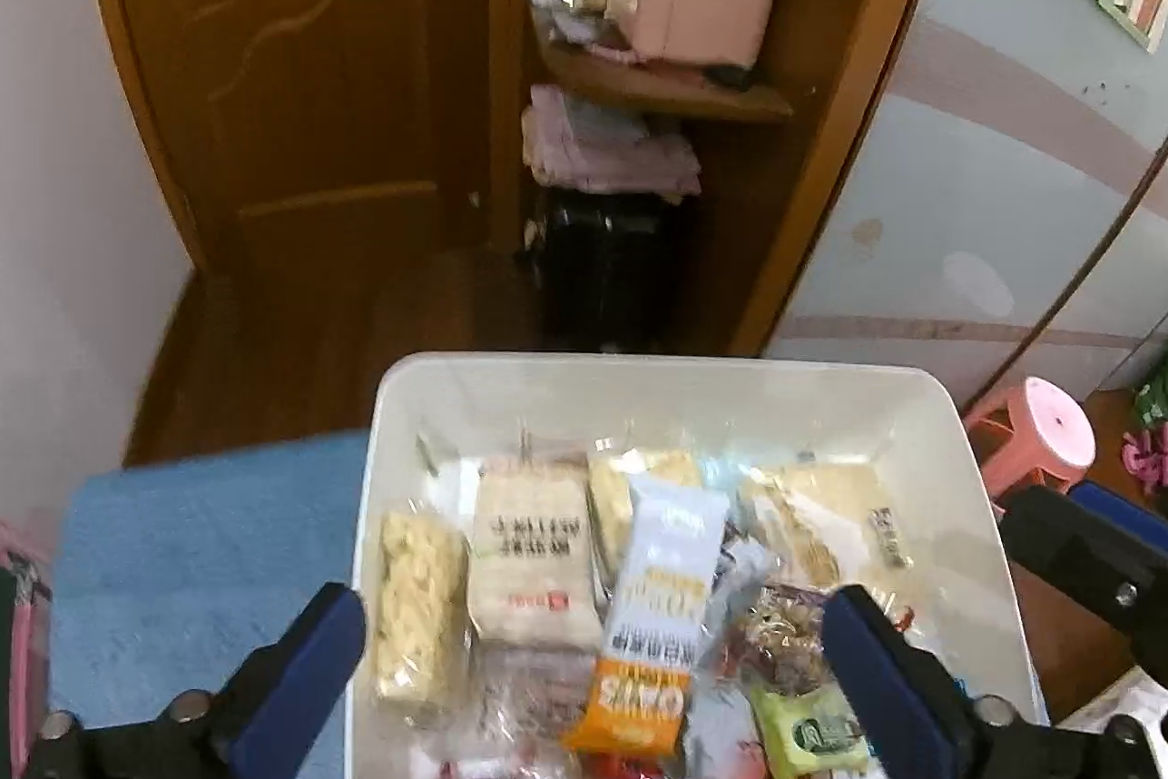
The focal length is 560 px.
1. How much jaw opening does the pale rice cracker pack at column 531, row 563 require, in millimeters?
I'd put it at 58 mm.
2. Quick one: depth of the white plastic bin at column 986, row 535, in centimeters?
It's about 24 cm away.
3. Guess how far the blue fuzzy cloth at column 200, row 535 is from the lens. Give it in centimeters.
It's 28 cm away.
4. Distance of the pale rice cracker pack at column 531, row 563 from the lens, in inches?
Close to 10 in.
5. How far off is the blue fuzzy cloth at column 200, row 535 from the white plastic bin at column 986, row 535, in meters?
Approximately 0.46 m.
